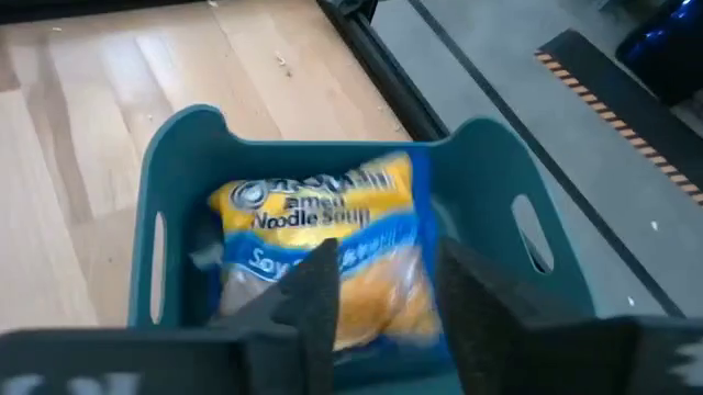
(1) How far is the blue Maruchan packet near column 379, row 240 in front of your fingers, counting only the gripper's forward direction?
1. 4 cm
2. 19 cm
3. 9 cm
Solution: 3.
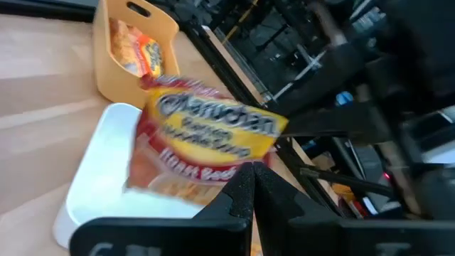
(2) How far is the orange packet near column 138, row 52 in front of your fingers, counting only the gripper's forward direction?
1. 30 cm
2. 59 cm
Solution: 1.
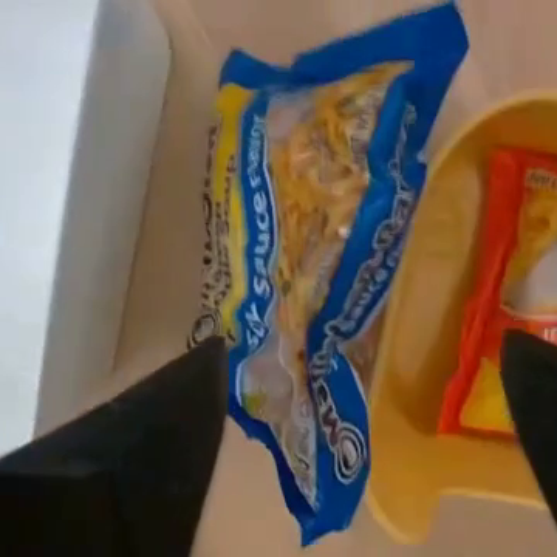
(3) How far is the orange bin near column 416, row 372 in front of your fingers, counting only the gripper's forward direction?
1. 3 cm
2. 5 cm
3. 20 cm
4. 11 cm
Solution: 4.
